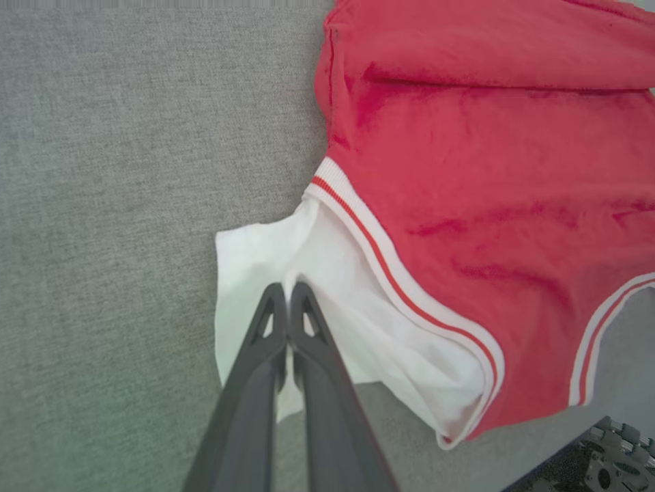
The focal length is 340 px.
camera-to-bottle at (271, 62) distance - Not in the image.
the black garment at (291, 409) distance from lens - Black garment not visible.
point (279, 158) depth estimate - 14.9 cm.
